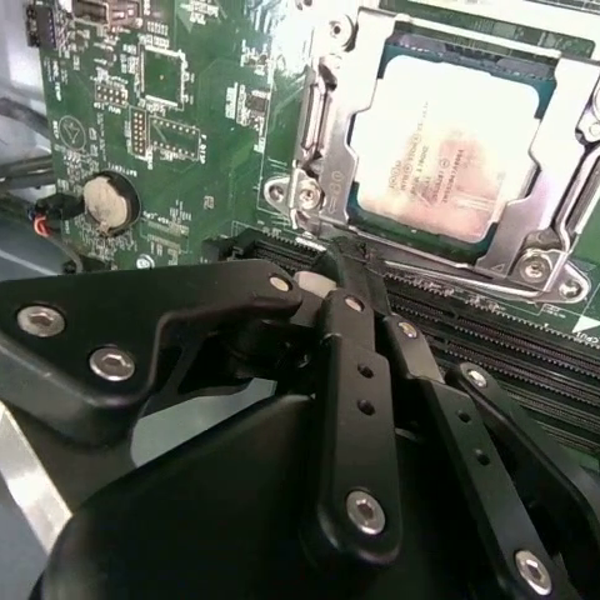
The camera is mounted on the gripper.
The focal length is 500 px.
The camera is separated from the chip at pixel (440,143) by 130 millimetres.
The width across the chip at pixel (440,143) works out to 49 millimetres.
